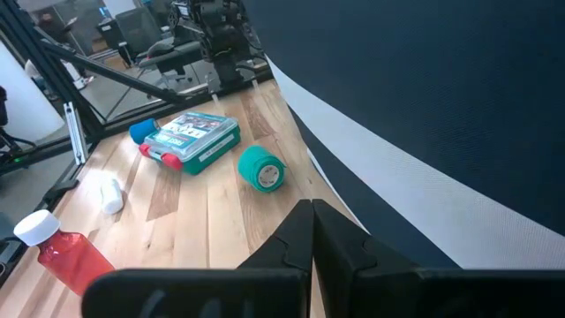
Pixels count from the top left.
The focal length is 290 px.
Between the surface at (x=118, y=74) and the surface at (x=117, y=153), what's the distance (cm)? 19.3 centimetres
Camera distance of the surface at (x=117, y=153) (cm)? 62.1 centimetres
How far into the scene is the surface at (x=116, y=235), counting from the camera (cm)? 38.9 centimetres
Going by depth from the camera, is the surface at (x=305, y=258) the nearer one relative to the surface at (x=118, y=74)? Yes
